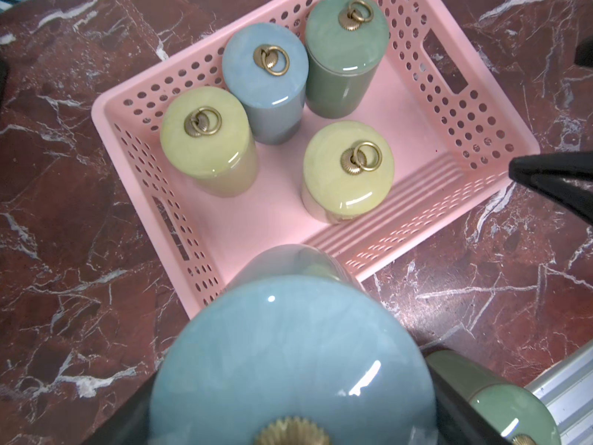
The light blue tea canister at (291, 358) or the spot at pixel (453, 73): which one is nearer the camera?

The light blue tea canister at (291, 358)

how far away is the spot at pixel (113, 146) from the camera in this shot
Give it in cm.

22.1cm

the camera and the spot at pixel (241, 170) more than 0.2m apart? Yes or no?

Yes

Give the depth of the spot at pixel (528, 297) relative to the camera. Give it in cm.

29.7cm

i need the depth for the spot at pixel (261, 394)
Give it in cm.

6.0cm

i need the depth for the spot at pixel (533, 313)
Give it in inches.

11.6in

